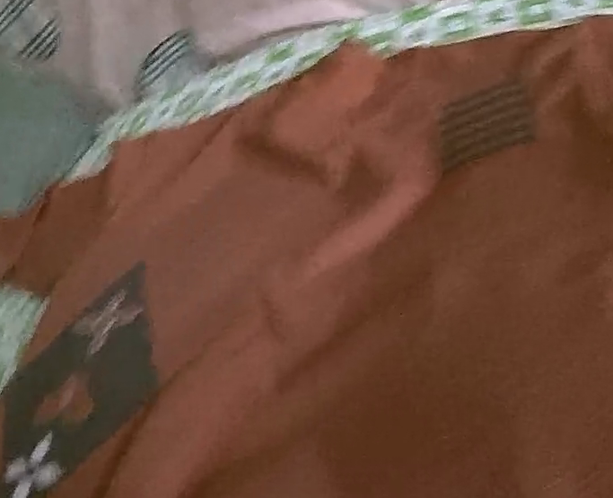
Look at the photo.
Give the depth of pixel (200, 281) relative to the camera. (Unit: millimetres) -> 376 mm
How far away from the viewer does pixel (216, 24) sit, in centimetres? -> 64 cm
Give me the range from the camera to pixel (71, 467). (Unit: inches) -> 12 in
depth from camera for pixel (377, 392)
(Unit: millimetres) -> 237 mm
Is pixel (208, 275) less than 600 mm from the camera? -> Yes
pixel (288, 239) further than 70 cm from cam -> No
